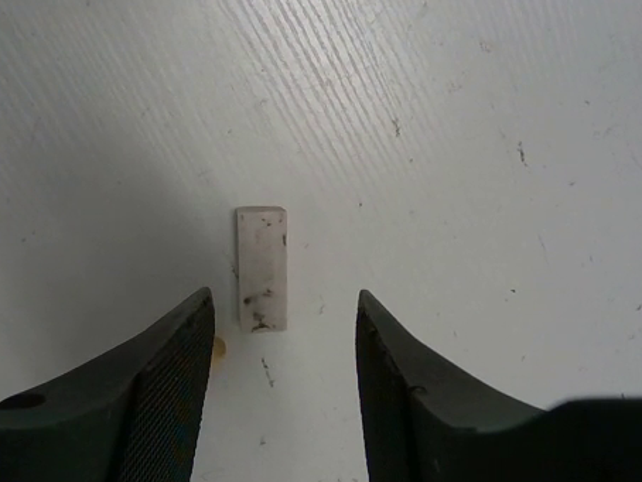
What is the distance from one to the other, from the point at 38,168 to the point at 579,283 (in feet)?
0.836

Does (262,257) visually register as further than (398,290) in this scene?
No

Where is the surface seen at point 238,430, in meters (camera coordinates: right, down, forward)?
(-0.040, 0.091, 0.265)

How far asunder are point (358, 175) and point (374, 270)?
0.045m

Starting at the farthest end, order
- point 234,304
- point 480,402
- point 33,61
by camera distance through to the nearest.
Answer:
point 234,304 > point 33,61 > point 480,402

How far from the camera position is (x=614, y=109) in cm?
25.9

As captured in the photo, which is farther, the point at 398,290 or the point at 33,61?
the point at 398,290

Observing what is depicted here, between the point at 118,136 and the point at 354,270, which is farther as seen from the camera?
the point at 354,270

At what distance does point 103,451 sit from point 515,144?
22.9 cm

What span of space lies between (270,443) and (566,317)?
6.36 inches

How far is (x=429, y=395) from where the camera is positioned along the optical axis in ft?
0.264

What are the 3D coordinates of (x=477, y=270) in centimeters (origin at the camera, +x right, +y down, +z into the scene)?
(7.5, 1.4, 26.7)

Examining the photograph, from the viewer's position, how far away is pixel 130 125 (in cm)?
21.9

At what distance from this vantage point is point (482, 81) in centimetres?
24.3

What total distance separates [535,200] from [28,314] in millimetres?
233

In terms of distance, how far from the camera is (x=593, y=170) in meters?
0.264

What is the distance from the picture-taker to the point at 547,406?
29.6 cm

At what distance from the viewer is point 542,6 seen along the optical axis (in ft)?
0.784

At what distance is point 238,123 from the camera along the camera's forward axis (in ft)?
0.745

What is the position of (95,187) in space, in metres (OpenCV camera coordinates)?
(-0.092, -0.022, 0.223)

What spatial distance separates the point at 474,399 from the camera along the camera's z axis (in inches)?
3.08

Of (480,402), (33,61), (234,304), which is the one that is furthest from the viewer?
(234,304)
